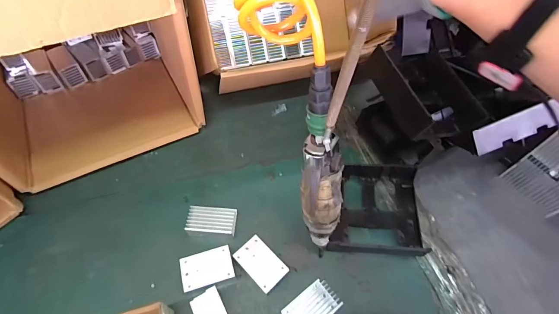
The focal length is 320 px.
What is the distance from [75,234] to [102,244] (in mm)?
43

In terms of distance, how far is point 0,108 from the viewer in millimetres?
525

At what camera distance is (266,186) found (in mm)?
513

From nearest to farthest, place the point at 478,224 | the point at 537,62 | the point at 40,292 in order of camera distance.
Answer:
the point at 537,62 → the point at 40,292 → the point at 478,224

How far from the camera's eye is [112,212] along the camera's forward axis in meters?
0.475

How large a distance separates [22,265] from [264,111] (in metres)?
0.419

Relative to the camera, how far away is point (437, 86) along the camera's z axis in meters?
0.487

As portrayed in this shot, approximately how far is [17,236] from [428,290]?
1.886ft

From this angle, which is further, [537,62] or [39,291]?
[39,291]

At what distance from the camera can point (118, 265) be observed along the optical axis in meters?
0.439

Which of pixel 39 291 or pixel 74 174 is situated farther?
pixel 74 174

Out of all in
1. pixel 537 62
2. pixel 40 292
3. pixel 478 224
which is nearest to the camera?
pixel 537 62

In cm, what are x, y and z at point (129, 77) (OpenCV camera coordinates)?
(-29.0, -15.5, 61.4)

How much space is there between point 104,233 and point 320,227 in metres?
0.315

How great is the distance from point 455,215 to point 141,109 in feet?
1.839

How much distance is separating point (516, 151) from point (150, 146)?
2.005ft

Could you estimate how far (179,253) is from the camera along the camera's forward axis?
44.6 centimetres

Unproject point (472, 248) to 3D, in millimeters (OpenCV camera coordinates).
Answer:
(286, 135, 468)

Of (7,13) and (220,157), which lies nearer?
(7,13)

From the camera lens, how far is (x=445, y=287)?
437 mm

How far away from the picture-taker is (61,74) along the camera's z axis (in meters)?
0.561

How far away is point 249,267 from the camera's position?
41.3 centimetres

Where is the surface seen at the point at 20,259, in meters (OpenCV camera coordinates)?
(-0.350, 0.138, 0.428)
